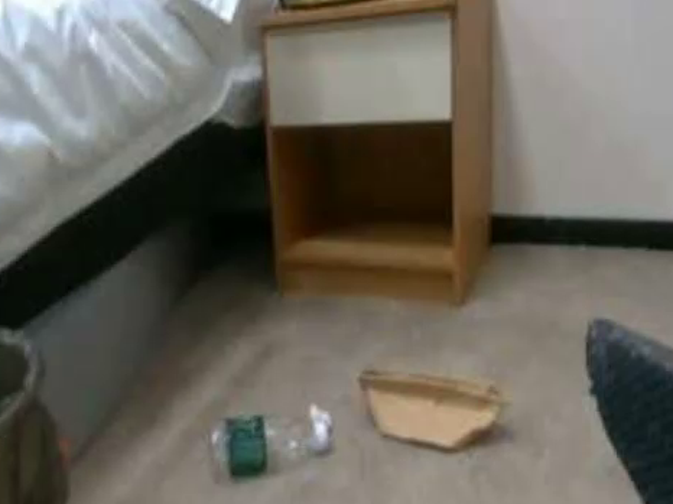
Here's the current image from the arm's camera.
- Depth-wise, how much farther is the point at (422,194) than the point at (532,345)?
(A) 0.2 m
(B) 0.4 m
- B
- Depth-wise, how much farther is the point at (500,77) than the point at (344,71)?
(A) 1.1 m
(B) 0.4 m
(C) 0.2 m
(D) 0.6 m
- C
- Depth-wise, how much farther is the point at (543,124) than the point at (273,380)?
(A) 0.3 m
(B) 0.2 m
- A
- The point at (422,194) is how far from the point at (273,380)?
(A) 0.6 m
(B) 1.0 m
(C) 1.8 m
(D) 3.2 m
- A
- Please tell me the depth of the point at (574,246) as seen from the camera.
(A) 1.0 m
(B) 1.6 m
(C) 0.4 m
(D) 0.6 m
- B
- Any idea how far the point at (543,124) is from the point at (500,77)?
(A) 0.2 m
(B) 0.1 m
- B
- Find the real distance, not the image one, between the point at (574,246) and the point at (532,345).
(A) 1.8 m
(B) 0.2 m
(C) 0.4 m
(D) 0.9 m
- C
